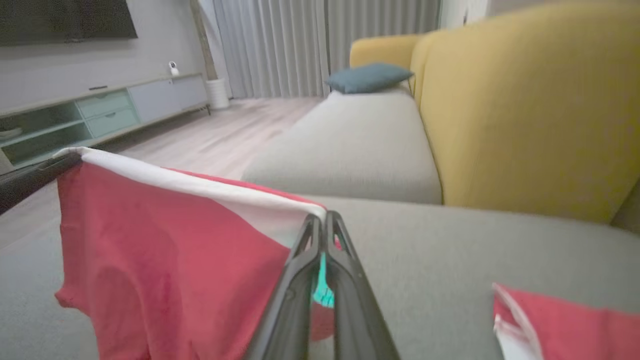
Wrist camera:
Please tell me the depth of the point at (x=330, y=17) as seen from the camera. -> 317.6 cm
The point at (x=51, y=215) and the point at (x=428, y=106): which of them is farther from the lens? -> the point at (x=51, y=215)
Can you tell how far the point at (x=177, y=25) is from the camera? -> 285.6 cm
is the point at (x=497, y=146) closer than 80 cm to the camera
Return a boolean. -> true
The point at (x=433, y=148) closer than the point at (x=280, y=217)? Return a boolean. -> false
